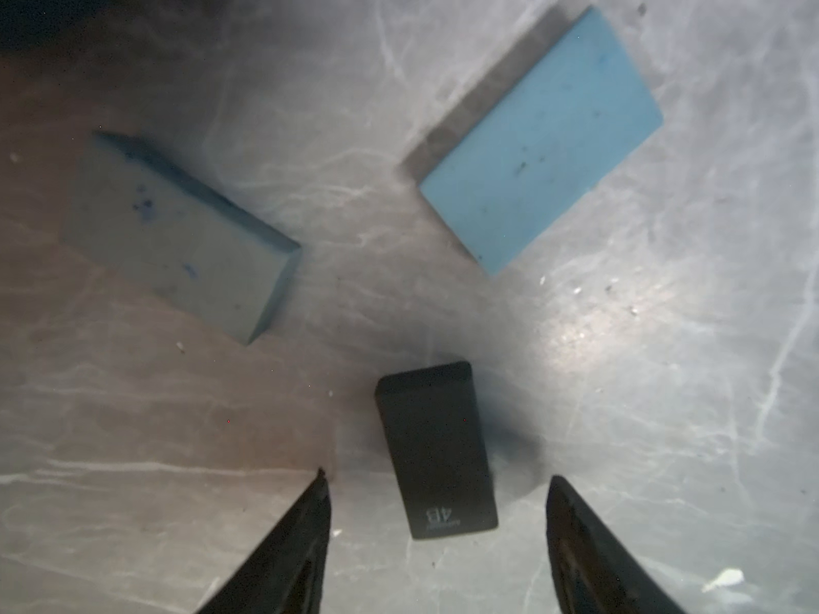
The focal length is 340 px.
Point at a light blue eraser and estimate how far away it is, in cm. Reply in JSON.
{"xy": [539, 143], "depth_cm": 6.8}
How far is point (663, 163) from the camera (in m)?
0.077
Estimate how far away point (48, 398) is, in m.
0.096
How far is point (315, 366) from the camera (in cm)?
9.2
